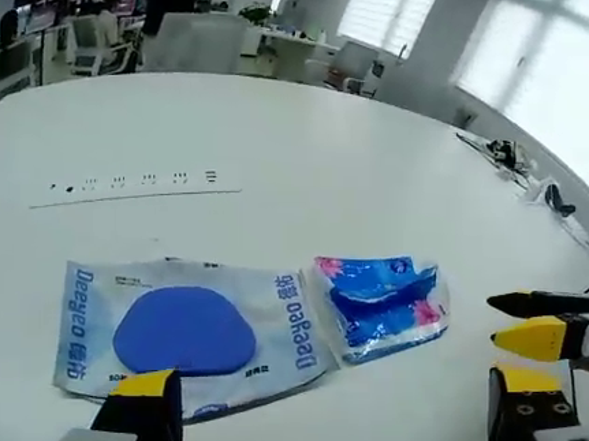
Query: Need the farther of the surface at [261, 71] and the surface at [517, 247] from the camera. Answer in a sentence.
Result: In terms of distance to the camera, between the surface at [261, 71] and the surface at [517, 247] the larger belongs to the surface at [261, 71].
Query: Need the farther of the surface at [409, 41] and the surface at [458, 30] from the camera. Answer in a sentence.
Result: In terms of distance to the camera, between the surface at [409, 41] and the surface at [458, 30] the larger belongs to the surface at [409, 41].
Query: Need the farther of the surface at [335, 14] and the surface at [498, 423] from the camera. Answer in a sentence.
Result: In terms of distance to the camera, between the surface at [335, 14] and the surface at [498, 423] the larger belongs to the surface at [335, 14].
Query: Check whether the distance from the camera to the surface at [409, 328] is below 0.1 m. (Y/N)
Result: N
